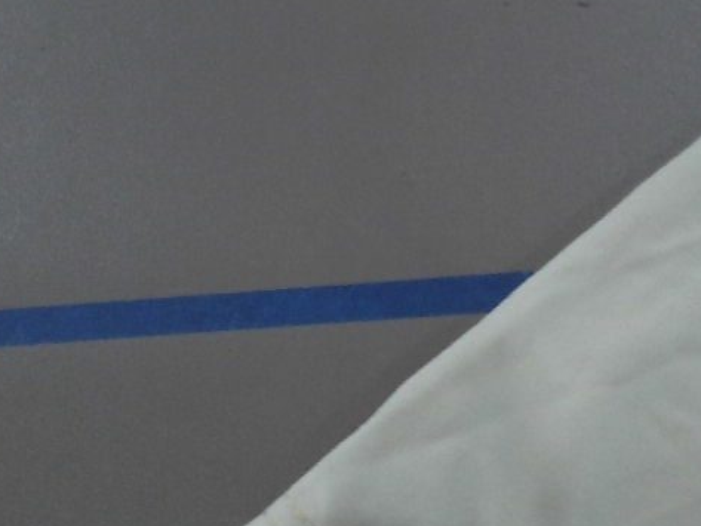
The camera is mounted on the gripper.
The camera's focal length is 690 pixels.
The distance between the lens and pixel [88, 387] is 17.3 cm.
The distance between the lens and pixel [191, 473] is 16.5 cm.
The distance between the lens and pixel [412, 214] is 17.9 cm.
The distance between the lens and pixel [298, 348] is 17.2 cm.
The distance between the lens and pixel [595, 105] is 18.3 cm.
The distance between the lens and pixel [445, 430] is 16.1 cm.
